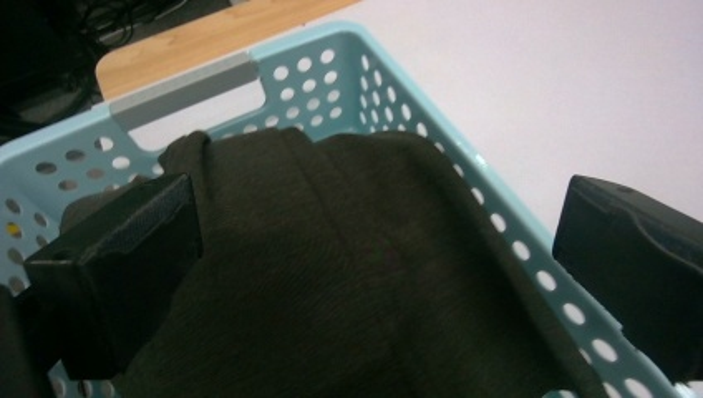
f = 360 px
[INFO] pale blue perforated basket in frame: Yes
